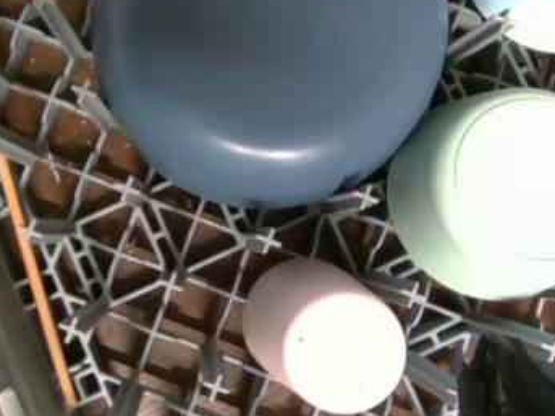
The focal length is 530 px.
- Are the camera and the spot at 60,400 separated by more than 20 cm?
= yep
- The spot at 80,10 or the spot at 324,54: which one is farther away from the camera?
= spot at 80,10
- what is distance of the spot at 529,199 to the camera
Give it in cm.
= 27.5
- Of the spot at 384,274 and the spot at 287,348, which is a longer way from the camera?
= spot at 384,274
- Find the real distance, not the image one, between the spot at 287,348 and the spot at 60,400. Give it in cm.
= 16.1
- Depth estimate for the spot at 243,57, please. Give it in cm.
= 25.0
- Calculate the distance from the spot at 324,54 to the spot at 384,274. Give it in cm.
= 15.5
